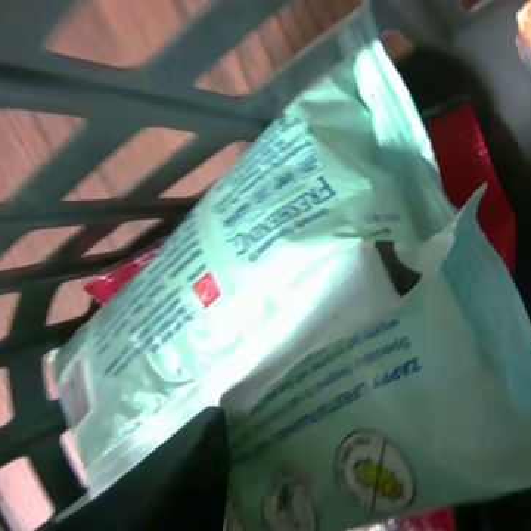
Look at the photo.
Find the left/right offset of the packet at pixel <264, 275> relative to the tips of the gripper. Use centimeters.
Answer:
left: 1.0 cm
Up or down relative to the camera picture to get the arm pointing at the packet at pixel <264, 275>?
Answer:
up
